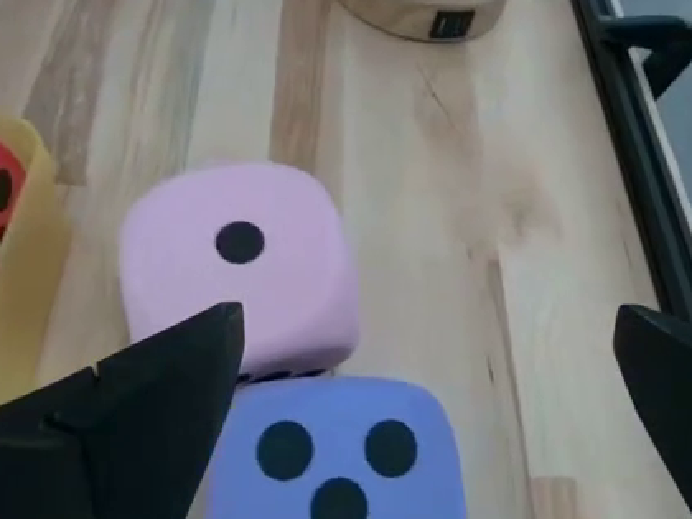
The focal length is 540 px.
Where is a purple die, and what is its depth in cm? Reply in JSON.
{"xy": [335, 458], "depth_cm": 16.2}
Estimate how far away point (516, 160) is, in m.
0.337
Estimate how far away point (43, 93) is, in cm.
29.5
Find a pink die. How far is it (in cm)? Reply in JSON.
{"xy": [233, 233], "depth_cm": 19.1}
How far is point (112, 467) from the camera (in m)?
0.065
